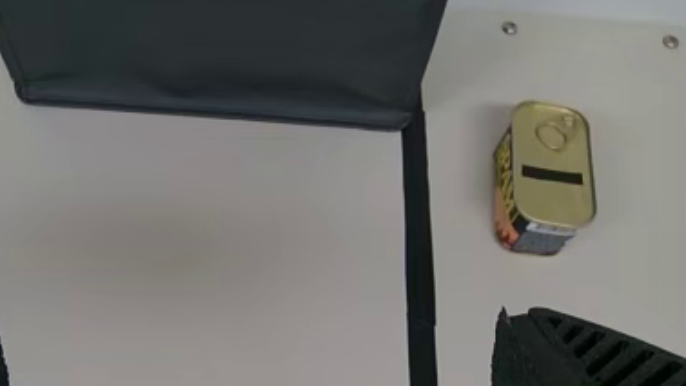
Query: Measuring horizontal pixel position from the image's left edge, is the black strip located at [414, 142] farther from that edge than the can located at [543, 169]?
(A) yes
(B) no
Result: B
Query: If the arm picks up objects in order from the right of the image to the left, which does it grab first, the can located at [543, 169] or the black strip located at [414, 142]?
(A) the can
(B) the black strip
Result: A
